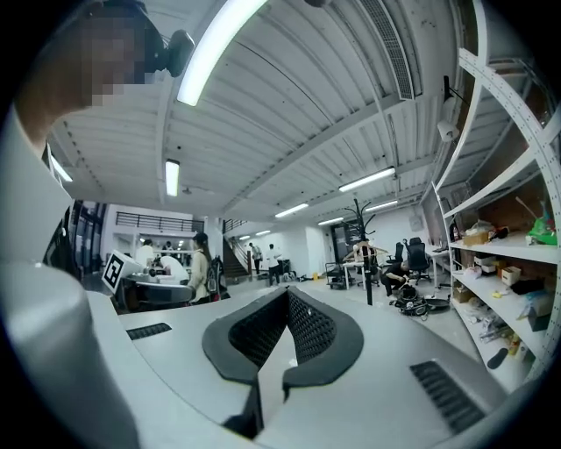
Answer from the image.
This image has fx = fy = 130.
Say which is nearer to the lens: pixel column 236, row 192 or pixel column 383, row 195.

pixel column 236, row 192

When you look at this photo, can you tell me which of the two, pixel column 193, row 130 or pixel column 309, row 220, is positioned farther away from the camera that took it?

pixel column 309, row 220

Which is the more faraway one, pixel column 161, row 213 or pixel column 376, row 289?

pixel column 161, row 213

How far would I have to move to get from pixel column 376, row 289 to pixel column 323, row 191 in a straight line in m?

3.17

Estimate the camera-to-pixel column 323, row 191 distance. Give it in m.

3.77

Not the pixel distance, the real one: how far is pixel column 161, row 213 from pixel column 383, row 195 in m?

8.40

